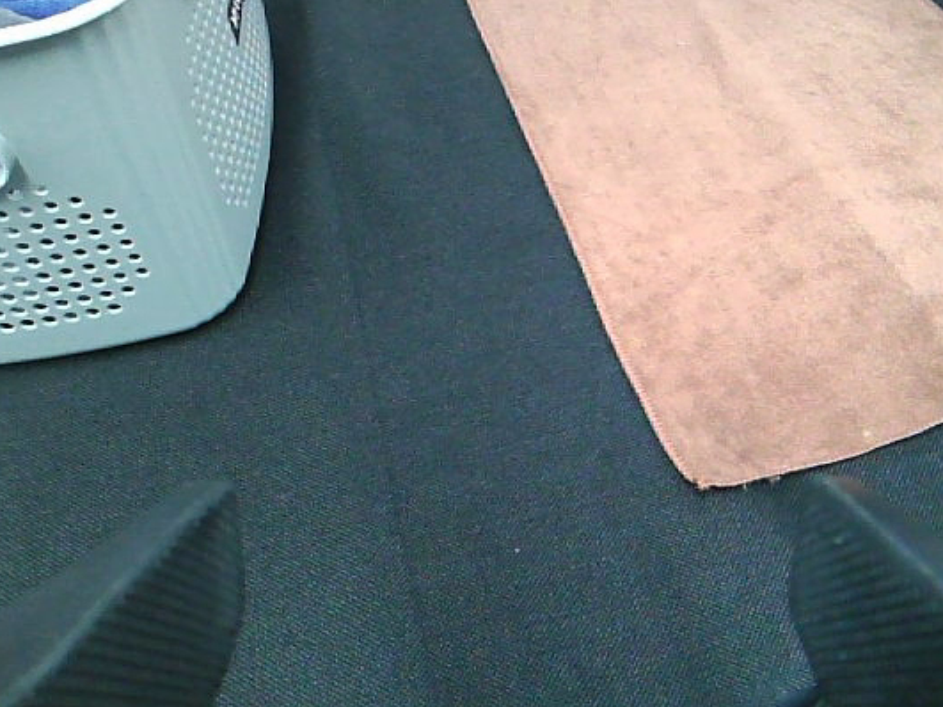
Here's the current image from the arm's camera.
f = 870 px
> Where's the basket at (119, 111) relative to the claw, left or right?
left
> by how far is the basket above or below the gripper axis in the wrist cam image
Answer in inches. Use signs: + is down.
-0.9
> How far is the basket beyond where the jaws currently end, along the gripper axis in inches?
9.8
